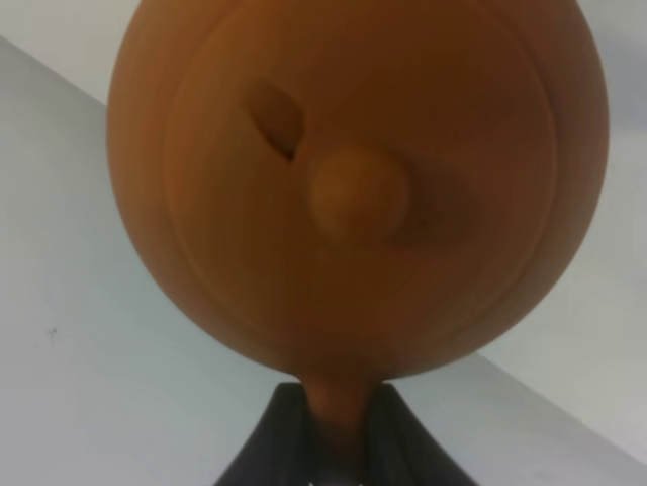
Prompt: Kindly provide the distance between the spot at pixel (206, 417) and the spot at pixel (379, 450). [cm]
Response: Approx. 27.0 cm

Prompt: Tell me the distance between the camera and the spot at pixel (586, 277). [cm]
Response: Approx. 28.1 cm

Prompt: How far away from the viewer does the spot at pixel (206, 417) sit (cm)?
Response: Approx. 34.5 cm

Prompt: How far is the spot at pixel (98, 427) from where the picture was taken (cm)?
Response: Approx. 32.9 cm

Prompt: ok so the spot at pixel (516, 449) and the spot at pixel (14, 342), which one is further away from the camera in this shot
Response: The spot at pixel (516, 449)

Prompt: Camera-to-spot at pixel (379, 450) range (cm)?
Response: Approx. 9.4 cm

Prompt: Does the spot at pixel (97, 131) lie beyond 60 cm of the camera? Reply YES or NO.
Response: NO

